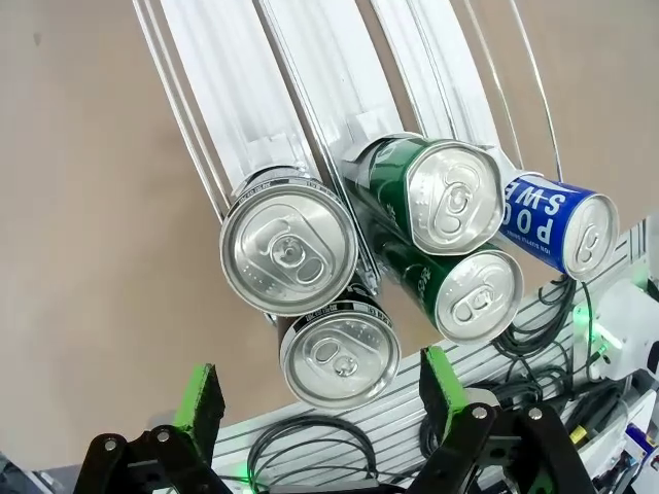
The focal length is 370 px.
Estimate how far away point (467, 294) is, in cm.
16.8
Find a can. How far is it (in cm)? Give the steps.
Position in the image: (289, 251)
Endpoints: (251, 304), (327, 187)
Apparent size = √((327 - 251)² + (304 - 187)²) = 140 px
Physical size ≈ 5.5 cm
Distance = focal length × physical size / apparent size = 370 × 5.5 / 140 = 14.5 cm
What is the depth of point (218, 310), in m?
0.30
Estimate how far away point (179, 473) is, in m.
0.08
